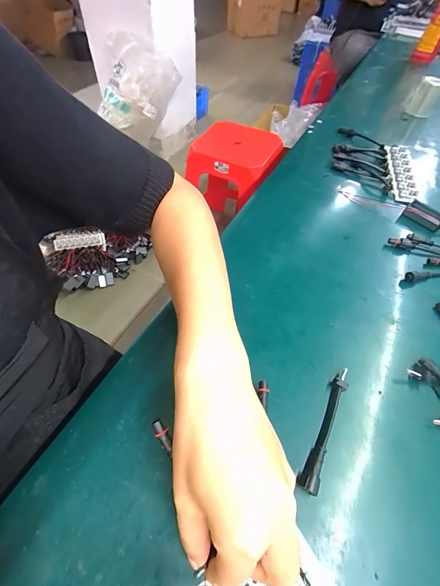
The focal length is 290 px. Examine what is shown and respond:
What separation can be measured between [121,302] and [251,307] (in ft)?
3.232

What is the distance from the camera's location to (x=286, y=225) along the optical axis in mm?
391

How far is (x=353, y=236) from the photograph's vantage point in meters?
0.400

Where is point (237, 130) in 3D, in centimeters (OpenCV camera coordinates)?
(6.4, -59.8, 107.5)

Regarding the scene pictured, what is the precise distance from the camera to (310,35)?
218.6 centimetres

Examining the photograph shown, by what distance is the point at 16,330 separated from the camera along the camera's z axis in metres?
0.235

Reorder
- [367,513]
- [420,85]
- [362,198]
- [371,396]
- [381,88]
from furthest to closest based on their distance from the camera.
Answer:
[381,88] → [420,85] → [362,198] → [371,396] → [367,513]

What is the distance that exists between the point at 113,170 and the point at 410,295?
13.81 inches

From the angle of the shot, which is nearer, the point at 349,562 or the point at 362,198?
the point at 349,562

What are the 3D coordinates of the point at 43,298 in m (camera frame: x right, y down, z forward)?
(-0.163, 0.005, 0.271)

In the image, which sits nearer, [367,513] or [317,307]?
[367,513]

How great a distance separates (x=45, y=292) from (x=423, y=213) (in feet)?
1.616

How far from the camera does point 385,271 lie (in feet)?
1.196

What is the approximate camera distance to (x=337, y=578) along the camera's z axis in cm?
19.5

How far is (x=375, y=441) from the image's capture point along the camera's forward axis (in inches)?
9.89

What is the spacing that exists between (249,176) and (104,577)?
96.4cm

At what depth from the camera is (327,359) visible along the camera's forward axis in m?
0.291

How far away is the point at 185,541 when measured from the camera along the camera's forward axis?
0.570ft

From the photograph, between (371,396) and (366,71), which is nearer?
(371,396)

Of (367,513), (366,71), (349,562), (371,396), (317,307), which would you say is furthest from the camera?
(366,71)

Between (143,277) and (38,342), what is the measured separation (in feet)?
3.297

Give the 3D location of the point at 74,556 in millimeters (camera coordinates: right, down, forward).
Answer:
(-96, 175, 193)

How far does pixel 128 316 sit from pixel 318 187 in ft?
3.096
